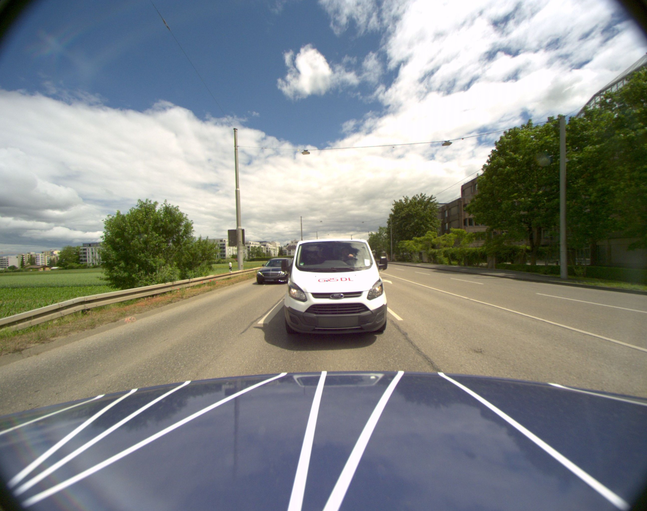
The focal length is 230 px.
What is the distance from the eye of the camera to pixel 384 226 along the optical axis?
69834 millimetres

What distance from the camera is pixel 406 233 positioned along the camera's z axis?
4924cm

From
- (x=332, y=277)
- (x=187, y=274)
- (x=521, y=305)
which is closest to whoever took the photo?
(x=332, y=277)

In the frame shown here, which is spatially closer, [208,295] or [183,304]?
[183,304]

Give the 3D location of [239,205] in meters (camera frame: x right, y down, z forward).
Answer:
(-6.02, -3.69, 16.09)

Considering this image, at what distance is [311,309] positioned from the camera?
3771 mm

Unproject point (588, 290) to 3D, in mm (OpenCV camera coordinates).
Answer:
(11359, 1397, 9768)

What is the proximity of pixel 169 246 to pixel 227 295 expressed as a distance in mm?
2993

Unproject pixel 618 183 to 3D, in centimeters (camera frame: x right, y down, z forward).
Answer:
(1472, -376, 1140)

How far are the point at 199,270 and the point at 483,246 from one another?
2403 cm

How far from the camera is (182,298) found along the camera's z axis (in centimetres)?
799

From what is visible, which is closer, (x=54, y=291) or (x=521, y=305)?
(x=521, y=305)

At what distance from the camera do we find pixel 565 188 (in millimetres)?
16846

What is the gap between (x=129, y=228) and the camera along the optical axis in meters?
7.26

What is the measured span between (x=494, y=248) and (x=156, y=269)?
28.3 metres

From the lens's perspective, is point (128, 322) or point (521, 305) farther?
point (521, 305)

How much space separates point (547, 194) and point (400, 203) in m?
31.9

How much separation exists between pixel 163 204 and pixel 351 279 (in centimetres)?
788

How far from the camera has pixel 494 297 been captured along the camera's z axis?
28.4 feet

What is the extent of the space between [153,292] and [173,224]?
259 centimetres

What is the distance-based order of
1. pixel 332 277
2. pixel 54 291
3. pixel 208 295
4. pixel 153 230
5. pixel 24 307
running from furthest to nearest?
1. pixel 54 291
2. pixel 24 307
3. pixel 208 295
4. pixel 153 230
5. pixel 332 277

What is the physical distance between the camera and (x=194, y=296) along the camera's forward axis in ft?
29.1

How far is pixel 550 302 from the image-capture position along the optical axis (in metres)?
7.70
